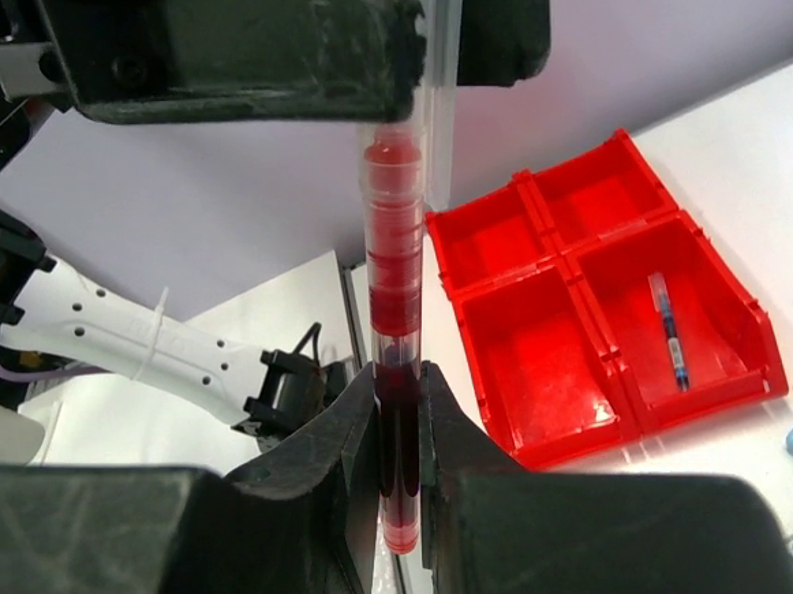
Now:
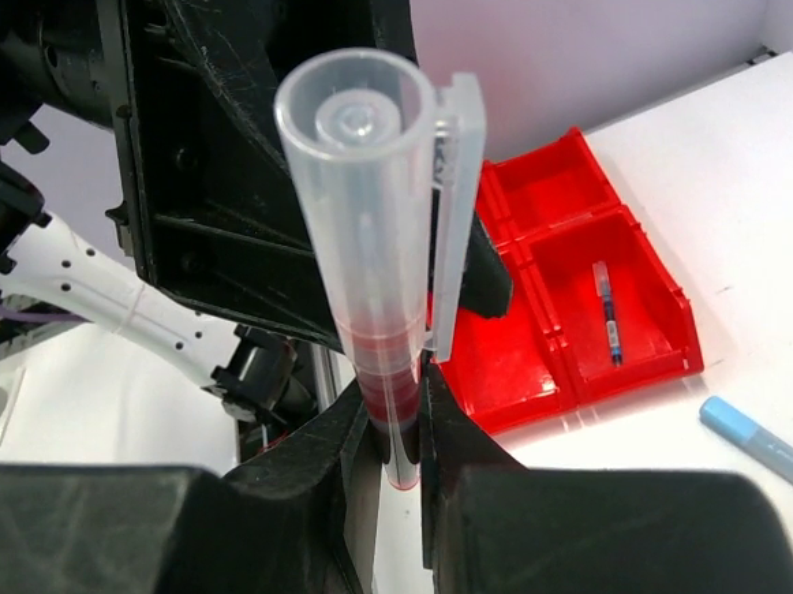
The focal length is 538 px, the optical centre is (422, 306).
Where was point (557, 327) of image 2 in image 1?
[614, 347]
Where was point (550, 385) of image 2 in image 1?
[608, 413]
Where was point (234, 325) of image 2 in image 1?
[259, 352]
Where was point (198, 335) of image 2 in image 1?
[224, 367]
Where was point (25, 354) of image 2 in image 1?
[61, 388]
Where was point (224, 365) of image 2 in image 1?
[255, 395]
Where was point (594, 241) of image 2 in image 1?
[650, 250]
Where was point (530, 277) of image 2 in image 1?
[580, 294]
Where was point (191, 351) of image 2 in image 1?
[219, 385]
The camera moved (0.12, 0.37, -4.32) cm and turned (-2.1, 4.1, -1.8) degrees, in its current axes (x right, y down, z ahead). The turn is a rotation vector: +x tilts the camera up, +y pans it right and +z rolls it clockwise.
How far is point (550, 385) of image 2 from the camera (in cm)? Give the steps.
Same point in image 1: (608, 413)
Lens distortion: small
With the camera's turn undone = (608, 413) rotated by (2.1, -4.1, 1.8) degrees = (562, 396)
Disparity in x = 562 − 550 = 12 px
Pixels from centre = 562 − 422 = 140 px
Depth = (focal length × move right − pixels from centre × move ahead) ÷ disparity = (538 × 0.12 − 140 × (-4.32)) ÷ 12 = (64.56 − (-604.8)) ÷ 12 = 669.36 ÷ 12 = 55.8 cm
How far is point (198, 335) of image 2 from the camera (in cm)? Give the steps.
Same point in image 1: (224, 367)
Lens distortion: small
With the camera's turn undone = (224, 367) rotated by (2.1, -4.1, 1.8) degrees = (178, 342)
Disparity in x = 178 − 198 = -20 px
Pixels from centre = 178 − 422 = -244 px
Depth = (focal length × move right − pixels from centre × move ahead) ÷ disparity = (538 × 0.12 − (-244) × (-4.32)) ÷ (-20) = (64.56 − 1054.08) ÷ (-20) = -989.52 ÷ (-20) = 49.5 cm
